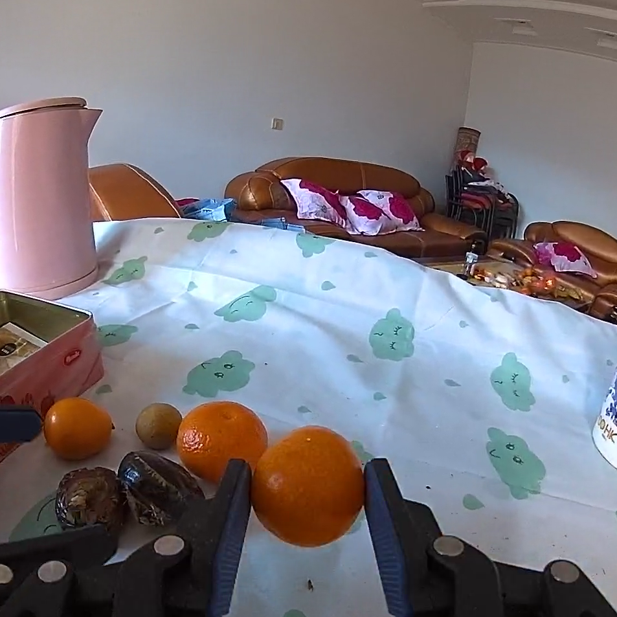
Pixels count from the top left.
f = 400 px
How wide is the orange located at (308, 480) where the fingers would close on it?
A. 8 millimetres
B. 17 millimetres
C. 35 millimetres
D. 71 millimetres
C
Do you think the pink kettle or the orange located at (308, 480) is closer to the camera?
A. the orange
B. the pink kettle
A
